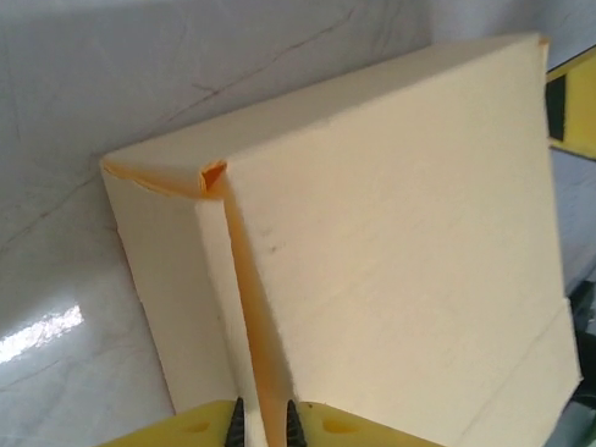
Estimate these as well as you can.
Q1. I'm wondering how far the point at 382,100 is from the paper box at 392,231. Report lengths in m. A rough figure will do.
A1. 0.03

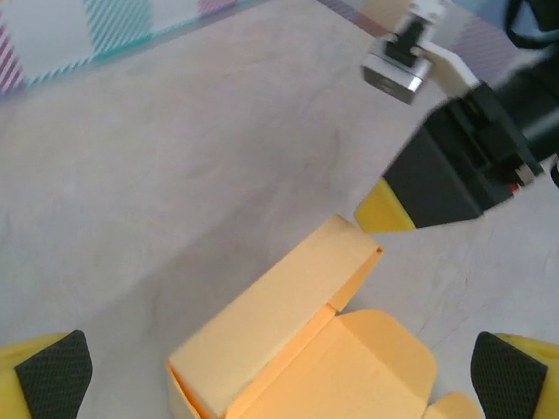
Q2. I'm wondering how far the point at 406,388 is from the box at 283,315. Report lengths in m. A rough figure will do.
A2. 0.17

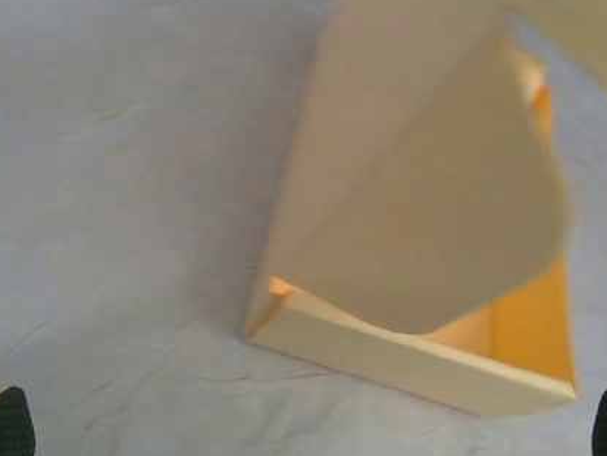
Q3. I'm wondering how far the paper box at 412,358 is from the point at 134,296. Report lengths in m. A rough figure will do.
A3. 0.09

